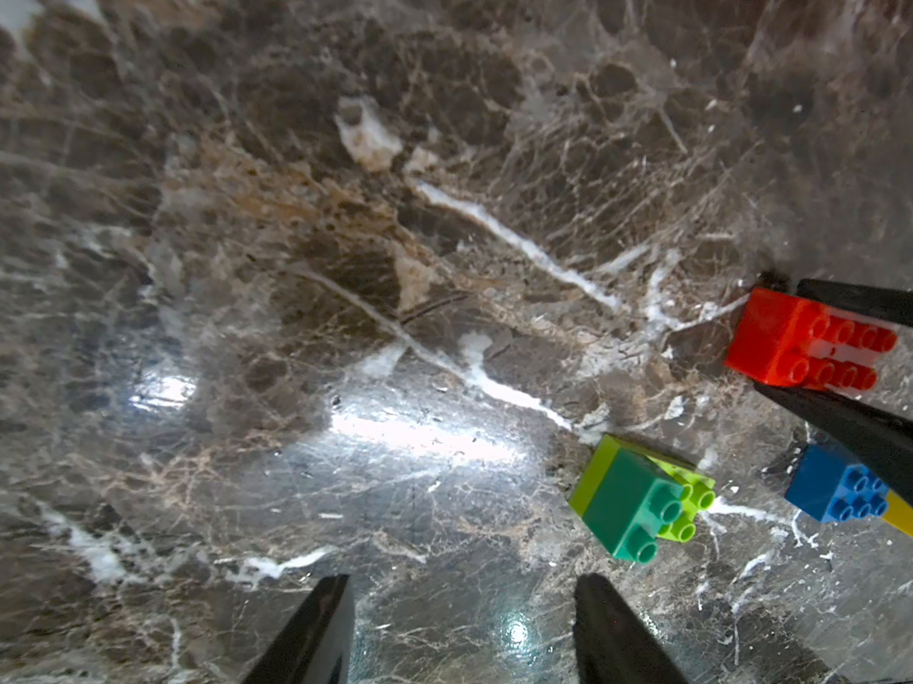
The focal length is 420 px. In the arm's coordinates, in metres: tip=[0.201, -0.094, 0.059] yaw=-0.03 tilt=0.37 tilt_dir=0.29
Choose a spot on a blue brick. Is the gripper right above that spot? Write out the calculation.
Blue brick: at (838, 488)
Where the gripper would land: (407, 463)
Gap right in the picture ≈ 0.211 m
Gap up in the picture ≈ -0.050 m
Picture right, in the arm's axes = (cos(yaw), sin(yaw)) = (cos(-0.03), sin(-0.03)) = (1.000, -0.030)
Picture up, in the arm's axes = (-sin(yaw), cos(yaw)) = (0.030, 1.000)
Move = gap right * picture right + gap up * picture up = 0.211 * (1.000, -0.030) + (-0.050) * (0.030, 1.000) = (0.209, -0.056) m
Target = tip + move = (0.201, -0.094) + (0.209, -0.056) = (0.410, -0.150) m
Length of the move = sqrt(0.209^2 + (-0.056)^2) = 0.216 m
Lined up (within 0.02 m)? 0.216 >= 0.02, so no
